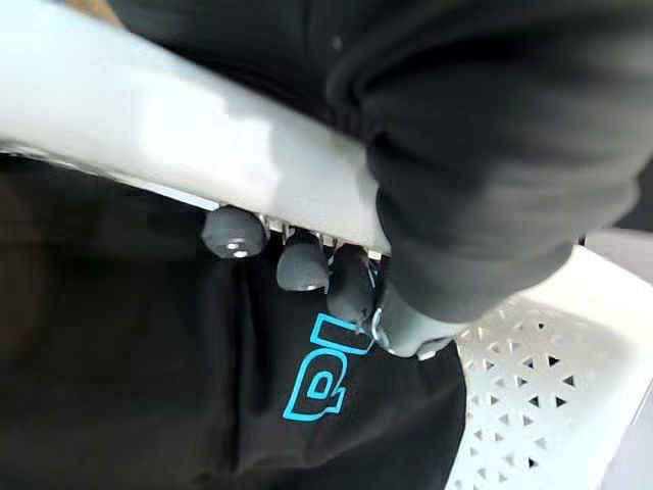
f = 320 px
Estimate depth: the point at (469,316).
0.078 meters

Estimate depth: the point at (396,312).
0.091 meters

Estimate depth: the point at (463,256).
0.062 meters

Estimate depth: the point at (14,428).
0.105 meters

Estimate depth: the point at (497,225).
0.053 meters

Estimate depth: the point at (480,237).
0.056 meters

